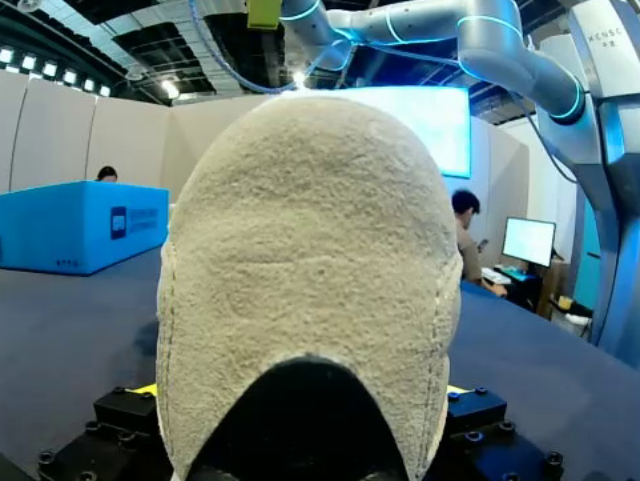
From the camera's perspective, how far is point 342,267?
62mm

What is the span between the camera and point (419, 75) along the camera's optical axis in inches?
141.84

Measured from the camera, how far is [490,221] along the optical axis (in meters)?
2.257

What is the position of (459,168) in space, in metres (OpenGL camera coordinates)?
(0.911, 0.484, -1.640)

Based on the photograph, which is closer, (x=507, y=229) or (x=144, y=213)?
(x=144, y=213)

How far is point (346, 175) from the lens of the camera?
6.5cm

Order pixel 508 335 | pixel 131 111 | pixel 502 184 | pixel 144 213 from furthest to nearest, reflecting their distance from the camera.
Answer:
pixel 502 184 → pixel 131 111 → pixel 144 213 → pixel 508 335

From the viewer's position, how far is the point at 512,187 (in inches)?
92.32

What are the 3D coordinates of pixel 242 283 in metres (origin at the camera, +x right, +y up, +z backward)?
(-0.017, -0.009, -0.061)

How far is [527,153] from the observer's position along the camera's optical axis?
2428 millimetres

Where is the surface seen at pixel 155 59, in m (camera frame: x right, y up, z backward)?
(-2.576, 3.054, -3.294)

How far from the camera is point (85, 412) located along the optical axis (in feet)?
0.277

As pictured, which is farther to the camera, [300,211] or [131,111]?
[131,111]

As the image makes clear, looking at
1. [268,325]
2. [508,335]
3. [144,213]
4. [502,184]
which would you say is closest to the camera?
[268,325]

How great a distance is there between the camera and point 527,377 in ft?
0.504

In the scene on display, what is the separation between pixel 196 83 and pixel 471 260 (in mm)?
5214

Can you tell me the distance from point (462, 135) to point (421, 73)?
2.769m

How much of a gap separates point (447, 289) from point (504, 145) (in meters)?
3.036

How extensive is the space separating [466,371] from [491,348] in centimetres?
5.9

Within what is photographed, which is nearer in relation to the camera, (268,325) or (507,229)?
(268,325)

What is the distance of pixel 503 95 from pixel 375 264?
4177mm

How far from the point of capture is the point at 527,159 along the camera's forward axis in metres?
2.428

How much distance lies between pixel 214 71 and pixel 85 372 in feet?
16.718
